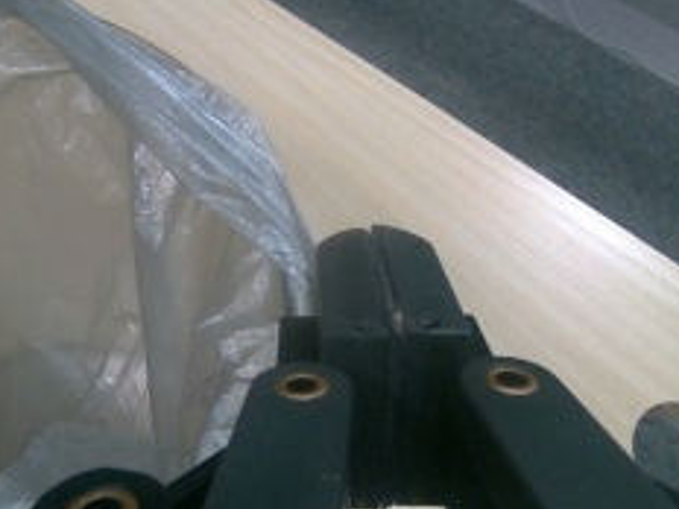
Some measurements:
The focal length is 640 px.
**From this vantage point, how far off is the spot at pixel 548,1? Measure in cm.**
That's 152 centimetres.

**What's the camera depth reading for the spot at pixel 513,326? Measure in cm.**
29 centimetres from the camera.

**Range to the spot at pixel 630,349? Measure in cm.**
Estimated at 29 centimetres.

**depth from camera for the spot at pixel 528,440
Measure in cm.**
That's 6 centimetres.

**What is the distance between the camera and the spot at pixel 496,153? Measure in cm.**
Around 34 centimetres.

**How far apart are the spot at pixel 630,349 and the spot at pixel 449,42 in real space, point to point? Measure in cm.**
122 centimetres

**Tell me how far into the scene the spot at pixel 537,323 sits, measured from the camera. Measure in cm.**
The spot at pixel 537,323 sits about 29 centimetres away.

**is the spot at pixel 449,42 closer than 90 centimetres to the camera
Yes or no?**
no

